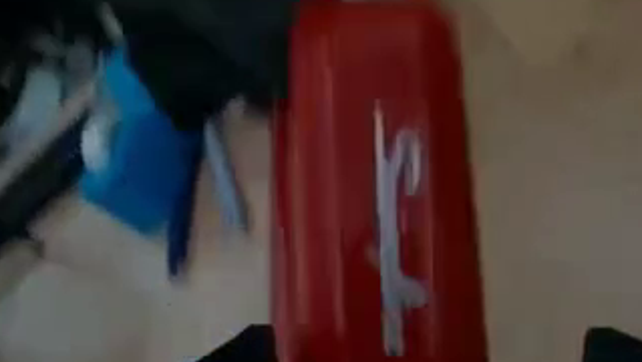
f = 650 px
(1) Let me know how far beyond point (419, 169) point (570, 224) sits along the viewing direction.
A) 296 mm
B) 621 mm
C) 141 mm
D) 1302 mm
Solution: C
(2) Straight-line distance, point (433, 95) to point (361, 55)?
Solution: 14 mm.
(3) what is distance of point (433, 95) to the camera
A) 53 mm
B) 107 mm
C) 13 mm
D) 26 mm
Solution: B
(4) Point (361, 55) is how far from the camera?
A) 108 mm
B) 190 mm
Solution: A
